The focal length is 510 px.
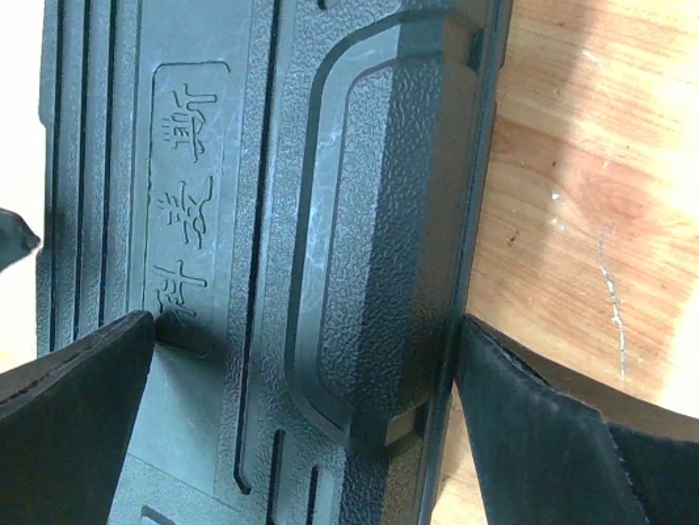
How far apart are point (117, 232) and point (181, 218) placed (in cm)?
2.7

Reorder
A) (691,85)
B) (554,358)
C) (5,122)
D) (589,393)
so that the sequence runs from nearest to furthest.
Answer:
(589,393) < (691,85) < (554,358) < (5,122)

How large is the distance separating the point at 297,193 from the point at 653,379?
11.4 centimetres

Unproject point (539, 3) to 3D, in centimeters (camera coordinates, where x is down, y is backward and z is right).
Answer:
(-7.6, -15.1, 5.6)

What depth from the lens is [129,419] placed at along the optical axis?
0.421 feet

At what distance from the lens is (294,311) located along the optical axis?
118 mm

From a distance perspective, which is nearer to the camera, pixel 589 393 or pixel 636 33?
pixel 589 393

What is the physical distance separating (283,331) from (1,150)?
0.866 feet

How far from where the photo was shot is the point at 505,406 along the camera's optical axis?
10.9 cm

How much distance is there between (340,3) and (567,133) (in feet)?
0.268

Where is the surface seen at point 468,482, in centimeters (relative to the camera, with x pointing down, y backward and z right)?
(7.4, -17.5, 4.0)

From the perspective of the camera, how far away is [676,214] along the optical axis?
5.55 inches

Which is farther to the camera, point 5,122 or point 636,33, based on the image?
point 5,122

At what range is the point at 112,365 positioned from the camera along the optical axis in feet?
0.385

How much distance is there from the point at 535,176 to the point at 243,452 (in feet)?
0.378

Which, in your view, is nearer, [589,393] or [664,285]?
[589,393]

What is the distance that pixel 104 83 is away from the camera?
0.144m

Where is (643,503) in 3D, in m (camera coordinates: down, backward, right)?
(0.030, -0.064, 0.036)

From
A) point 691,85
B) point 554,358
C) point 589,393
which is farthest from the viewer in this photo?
point 554,358

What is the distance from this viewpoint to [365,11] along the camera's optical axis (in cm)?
10.2

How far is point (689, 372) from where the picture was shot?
5.63 inches

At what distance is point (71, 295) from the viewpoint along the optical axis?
16.0 centimetres
